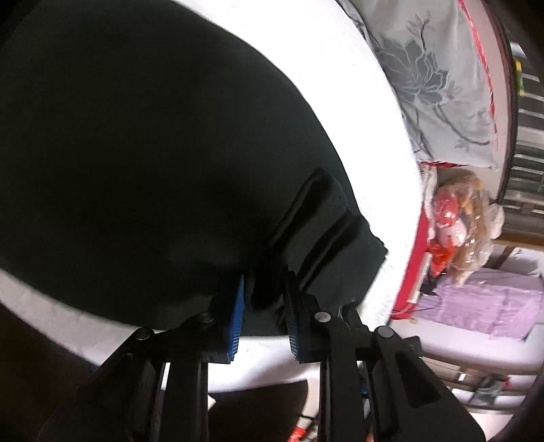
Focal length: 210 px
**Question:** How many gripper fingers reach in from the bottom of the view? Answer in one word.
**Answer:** Two

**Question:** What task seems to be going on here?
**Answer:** A gripper seems to be folding or arranging a dark piece of fabric.

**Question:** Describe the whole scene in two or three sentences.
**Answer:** A large piece of dark fabric lies on a smooth white surface, with part of it bunched and folded over. Two black gripper fingers reach in from the bottom of the view. Off to the right are pale, shiny bag-like items and something with red and peach colours.

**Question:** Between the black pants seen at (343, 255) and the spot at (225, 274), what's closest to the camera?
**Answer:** The spot at (225, 274)

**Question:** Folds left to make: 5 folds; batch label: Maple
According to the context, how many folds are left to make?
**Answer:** 5 folds

